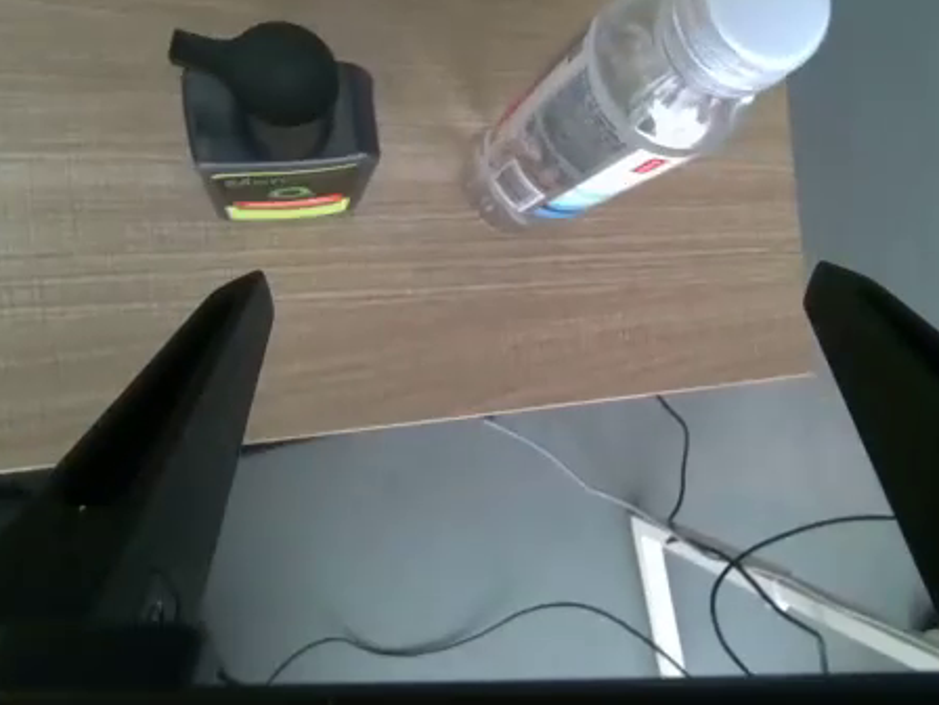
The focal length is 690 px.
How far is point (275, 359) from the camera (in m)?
0.321
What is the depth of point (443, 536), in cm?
107.7
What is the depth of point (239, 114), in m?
0.223
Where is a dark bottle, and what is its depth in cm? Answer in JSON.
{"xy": [281, 120], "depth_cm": 19.4}
